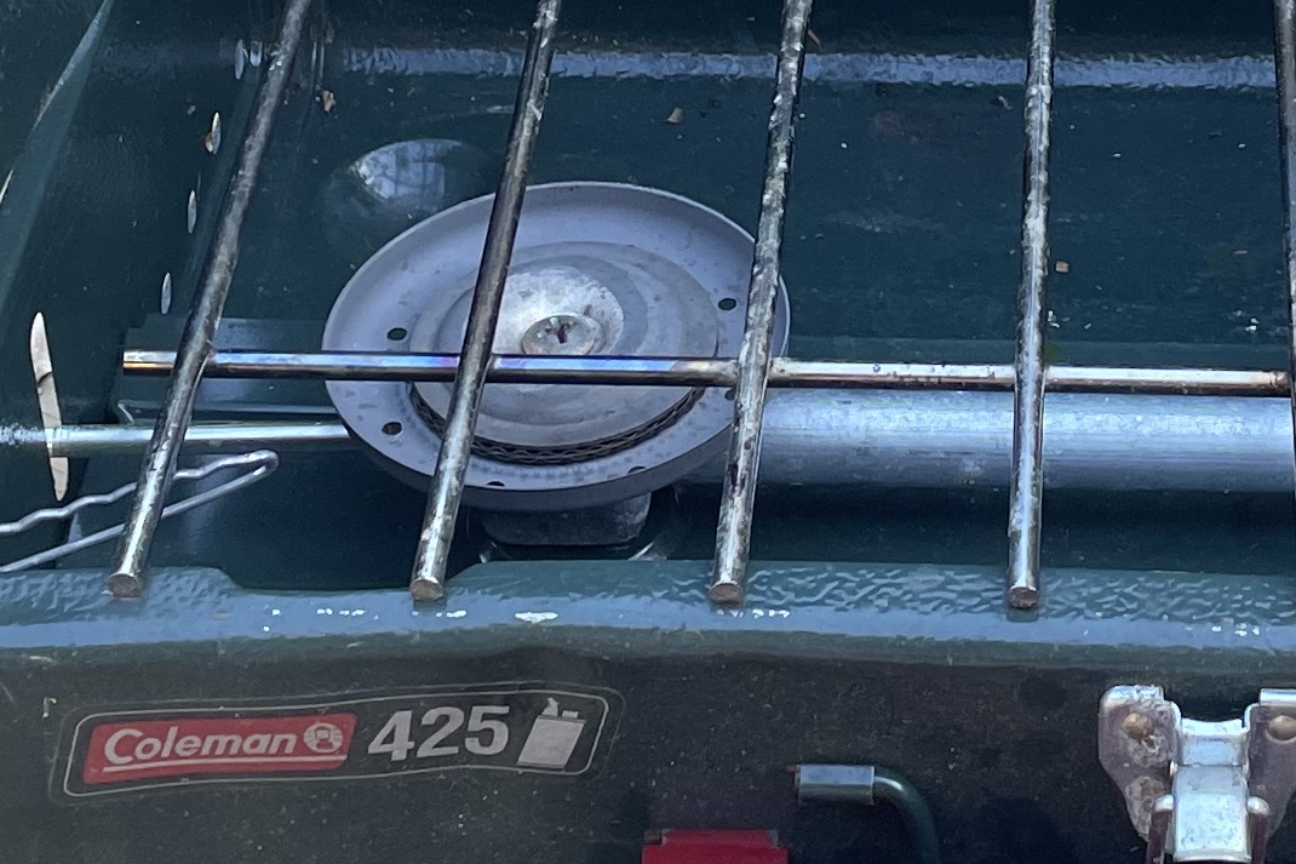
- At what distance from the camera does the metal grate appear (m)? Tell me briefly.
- 0.889 m from the camera.
